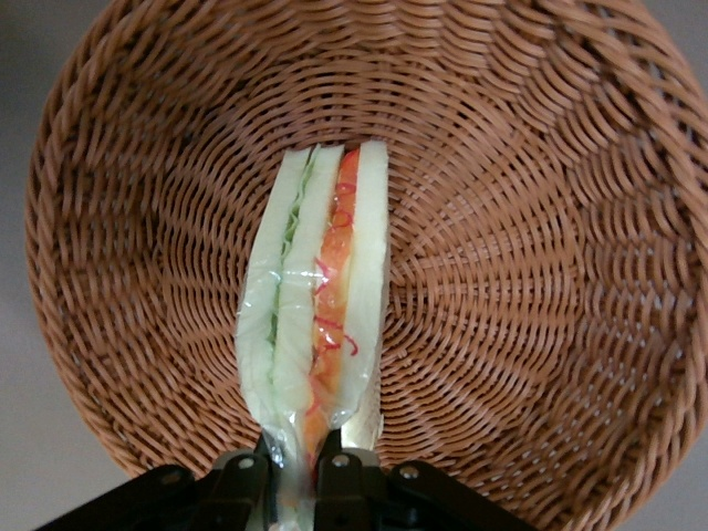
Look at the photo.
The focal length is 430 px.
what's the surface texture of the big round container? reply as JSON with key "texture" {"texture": "woven"}
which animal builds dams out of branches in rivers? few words the beaver
Tell me the distance between the basket at <498, 277> and the sandwich at <321, 277>. Give it in metres. A rough figure will do. 0.11
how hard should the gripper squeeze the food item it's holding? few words gently, it looks soft and crushable
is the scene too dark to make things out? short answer no, it's lit well enough
What depth does the camera see the soft bread at <372, 242> at (metres)? A rough figure will do. 0.15
